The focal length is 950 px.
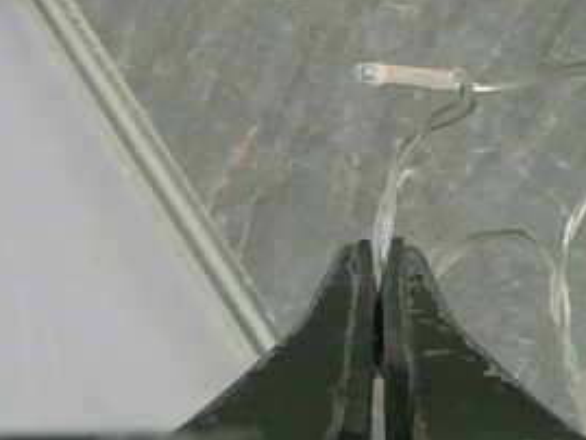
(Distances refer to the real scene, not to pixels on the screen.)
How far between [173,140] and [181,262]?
0.098 m

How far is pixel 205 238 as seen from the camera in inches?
26.47

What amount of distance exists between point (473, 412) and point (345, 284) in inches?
1.64

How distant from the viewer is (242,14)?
2.126ft

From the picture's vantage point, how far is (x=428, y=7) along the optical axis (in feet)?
1.857

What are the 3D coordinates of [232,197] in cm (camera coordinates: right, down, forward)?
(-4.0, -1.7, 65.6)

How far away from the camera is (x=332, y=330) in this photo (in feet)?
0.341

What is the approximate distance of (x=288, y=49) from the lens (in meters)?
0.627

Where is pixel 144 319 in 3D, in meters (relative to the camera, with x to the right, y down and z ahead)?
(-0.098, 0.066, 0.666)

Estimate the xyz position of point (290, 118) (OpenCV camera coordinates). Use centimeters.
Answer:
(0.0, -6.8, 62.6)

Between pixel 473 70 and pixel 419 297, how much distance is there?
0.454 meters

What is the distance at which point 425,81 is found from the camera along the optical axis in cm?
56.7

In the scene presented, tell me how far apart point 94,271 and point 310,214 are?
160 millimetres

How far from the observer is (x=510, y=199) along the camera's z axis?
0.537m

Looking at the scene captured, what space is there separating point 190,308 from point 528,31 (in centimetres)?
32.5

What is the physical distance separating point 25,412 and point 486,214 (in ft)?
0.925

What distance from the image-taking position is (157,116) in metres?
0.695

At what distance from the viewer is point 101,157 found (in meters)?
0.764
